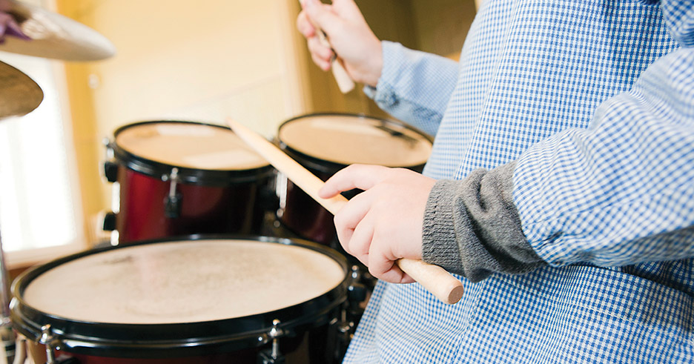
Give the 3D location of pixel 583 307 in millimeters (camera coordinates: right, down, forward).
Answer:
(206, 109, 391)

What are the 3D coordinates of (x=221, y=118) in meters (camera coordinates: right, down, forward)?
(-0.81, -0.41, 2.91)

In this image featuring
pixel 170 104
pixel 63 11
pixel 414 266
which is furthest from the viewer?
pixel 63 11

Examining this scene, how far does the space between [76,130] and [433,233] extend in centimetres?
418

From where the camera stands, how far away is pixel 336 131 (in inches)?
50.6

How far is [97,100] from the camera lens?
389cm

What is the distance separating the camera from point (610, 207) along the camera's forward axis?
0.32 metres

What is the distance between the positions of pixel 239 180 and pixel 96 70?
11.3ft

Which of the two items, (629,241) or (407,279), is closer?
(629,241)

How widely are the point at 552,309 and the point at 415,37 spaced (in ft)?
4.43

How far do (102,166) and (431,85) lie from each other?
90 cm

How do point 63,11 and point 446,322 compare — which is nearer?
point 446,322

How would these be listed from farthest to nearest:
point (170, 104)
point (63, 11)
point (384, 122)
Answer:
point (63, 11) → point (170, 104) → point (384, 122)

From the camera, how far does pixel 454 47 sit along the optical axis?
1.56m

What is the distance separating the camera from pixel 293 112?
2.34 meters

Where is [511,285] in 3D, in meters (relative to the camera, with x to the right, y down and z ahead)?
(0.16, 0.10, 0.45)

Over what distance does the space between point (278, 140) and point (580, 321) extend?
86 cm

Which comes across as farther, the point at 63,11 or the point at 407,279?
the point at 63,11

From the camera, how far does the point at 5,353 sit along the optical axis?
0.87 m

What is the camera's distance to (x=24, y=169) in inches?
137

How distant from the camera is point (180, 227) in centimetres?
114

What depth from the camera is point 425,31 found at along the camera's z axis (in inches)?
62.9

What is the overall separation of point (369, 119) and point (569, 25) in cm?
95
